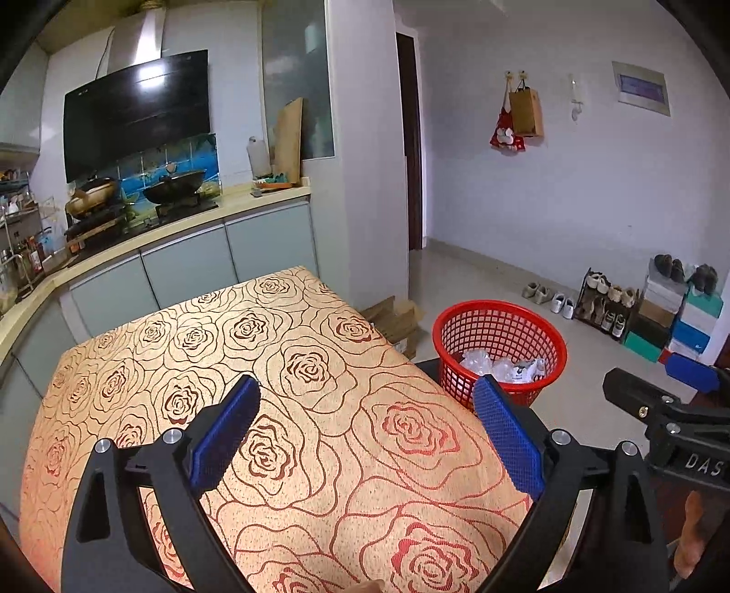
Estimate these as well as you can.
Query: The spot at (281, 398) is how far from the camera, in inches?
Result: 11.6 in.
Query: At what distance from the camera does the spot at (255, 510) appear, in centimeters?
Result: 17.8 cm.
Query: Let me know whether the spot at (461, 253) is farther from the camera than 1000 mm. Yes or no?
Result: Yes.
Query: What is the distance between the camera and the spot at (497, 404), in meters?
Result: 0.088 m.
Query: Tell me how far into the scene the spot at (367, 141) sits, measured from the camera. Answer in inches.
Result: 35.7 in.
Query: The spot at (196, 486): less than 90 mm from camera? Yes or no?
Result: Yes.
